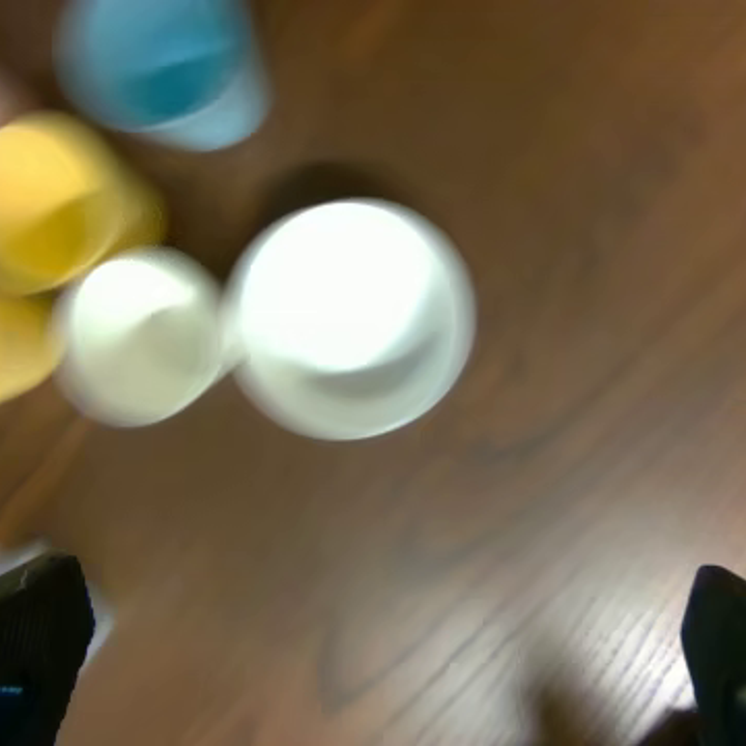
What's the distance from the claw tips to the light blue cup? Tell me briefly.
32.6 cm.

